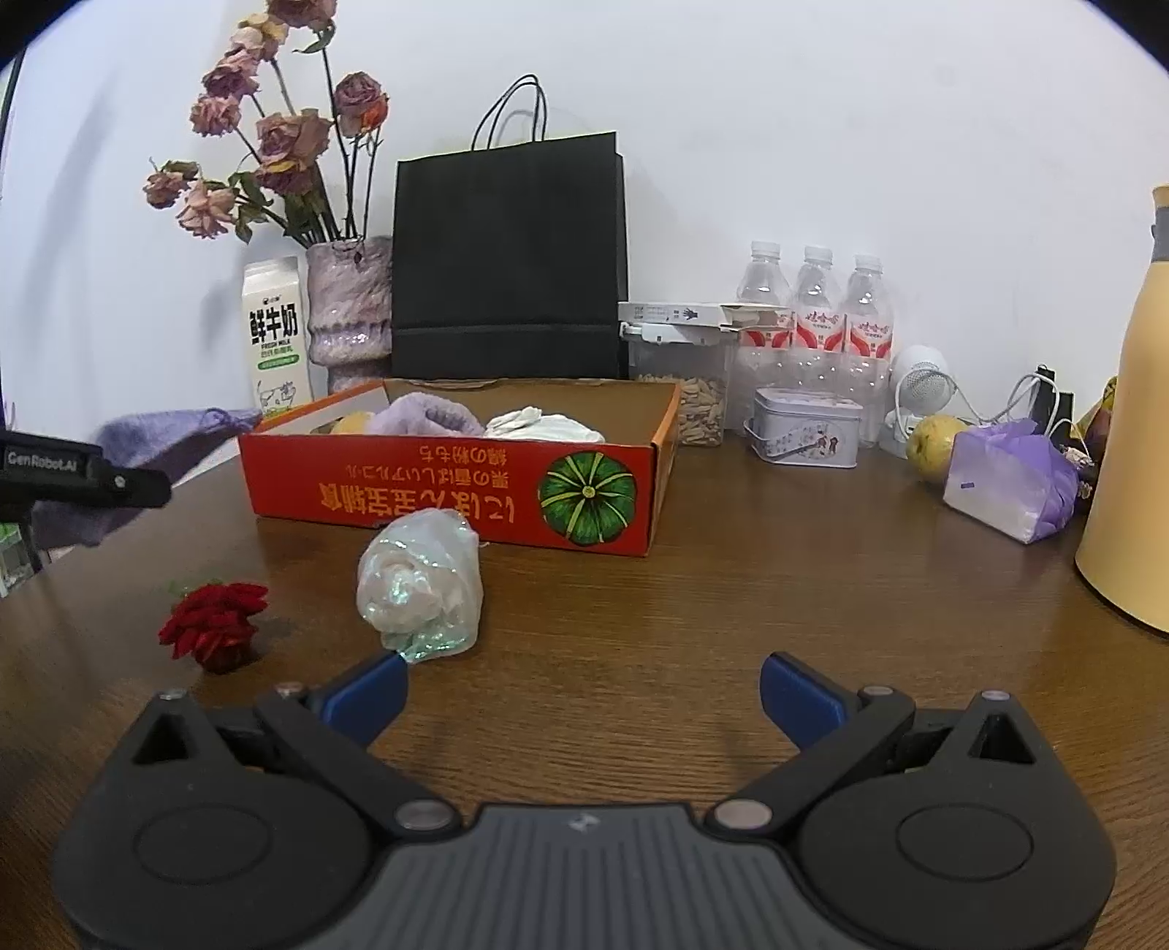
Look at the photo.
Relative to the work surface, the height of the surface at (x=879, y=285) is 18.9 centimetres.
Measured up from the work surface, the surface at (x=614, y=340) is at 10.7 centimetres.
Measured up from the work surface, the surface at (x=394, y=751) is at 0.0 centimetres.
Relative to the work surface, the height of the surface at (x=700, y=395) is 5.4 centimetres.
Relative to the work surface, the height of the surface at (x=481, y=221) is 23.6 centimetres.
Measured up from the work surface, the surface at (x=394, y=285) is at 17.6 centimetres.
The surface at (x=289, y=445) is 6.4 centimetres above the work surface.
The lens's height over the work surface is 15.4 centimetres.
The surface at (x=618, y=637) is 0.0 centimetres above the work surface.
